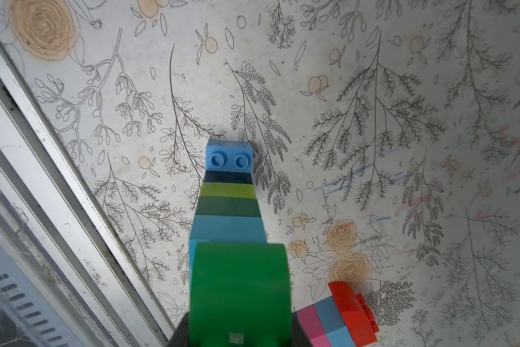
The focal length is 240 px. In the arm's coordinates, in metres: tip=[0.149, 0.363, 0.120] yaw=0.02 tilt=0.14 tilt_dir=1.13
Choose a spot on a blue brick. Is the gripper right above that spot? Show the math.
Blue brick: at (340, 340)
Going straight down, the gripper lands at: (239, 324)
Error right in the image ≈ 0.095 m
Error up in the image ≈ -0.110 m
Image right, in the arm's axes = (cos(yaw), sin(yaw)) = (cos(0.02), sin(0.02)) = (1.000, 0.020)
Image up, in the arm's axes = (-sin(yaw), cos(yaw)) = (-0.020, 1.000)
Move = error right × image right + error up × image up = 0.095 × (1.000, 0.020) + (-0.110) × (-0.020, 1.000) = (0.097, -0.108) m
Goal = tip + move = (0.149, 0.363) + (0.097, -0.108) = (0.246, 0.255) m
Distance to move = √(0.097² + (-0.108)²) = 0.145 m
Lined up (within 0.02 m)? 0.145 ≥ 0.02, so no
